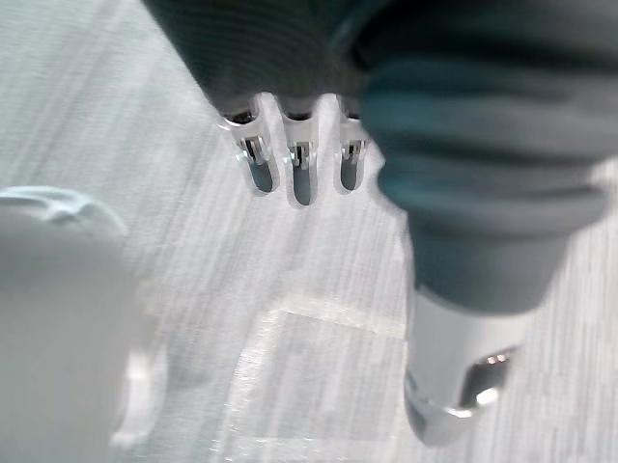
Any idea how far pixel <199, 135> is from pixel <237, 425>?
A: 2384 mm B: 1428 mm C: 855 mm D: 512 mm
D

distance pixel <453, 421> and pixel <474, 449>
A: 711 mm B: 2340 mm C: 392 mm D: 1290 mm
A

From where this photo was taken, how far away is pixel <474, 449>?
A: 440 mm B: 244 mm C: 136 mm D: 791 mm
D

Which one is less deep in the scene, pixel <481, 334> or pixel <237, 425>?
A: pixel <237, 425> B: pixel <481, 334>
B

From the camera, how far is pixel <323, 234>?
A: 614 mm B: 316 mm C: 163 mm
A

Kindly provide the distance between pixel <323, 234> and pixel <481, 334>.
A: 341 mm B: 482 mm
B

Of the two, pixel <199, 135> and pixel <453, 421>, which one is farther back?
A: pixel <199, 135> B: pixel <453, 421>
A

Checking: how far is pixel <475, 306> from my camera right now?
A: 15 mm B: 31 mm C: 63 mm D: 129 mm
D

